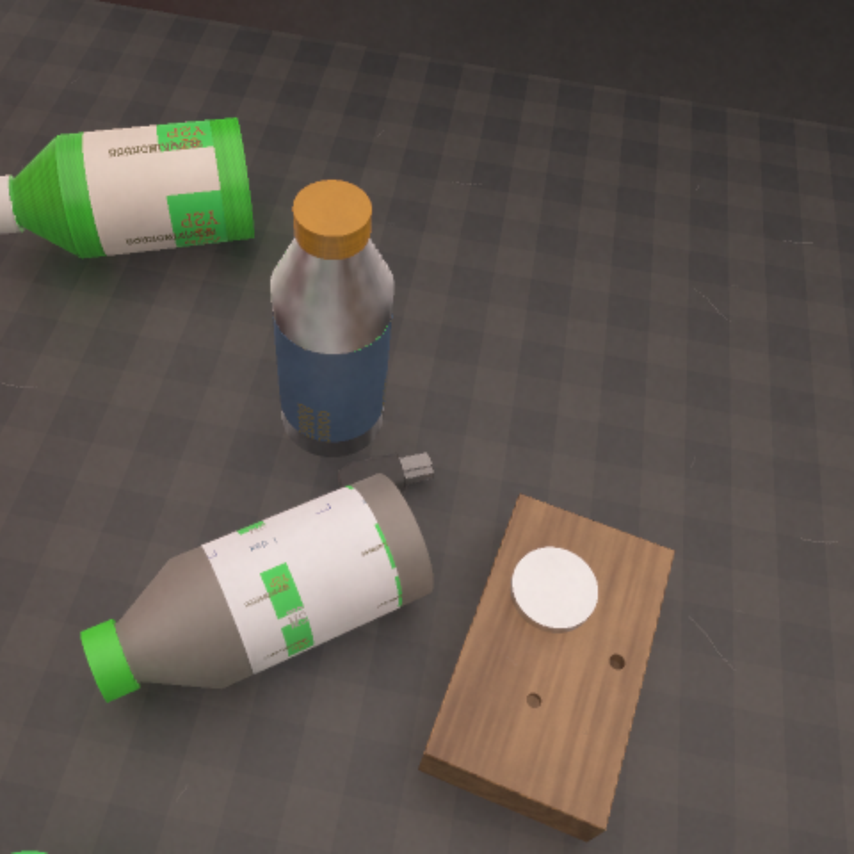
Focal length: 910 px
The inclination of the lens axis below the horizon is 57 deg.
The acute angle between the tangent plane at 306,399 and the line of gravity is 0 deg.
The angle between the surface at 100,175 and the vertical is 59 deg.
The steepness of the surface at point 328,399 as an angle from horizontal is 90 deg.
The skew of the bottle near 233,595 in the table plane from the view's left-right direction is 28 deg.
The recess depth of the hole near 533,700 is 0.004 metres.
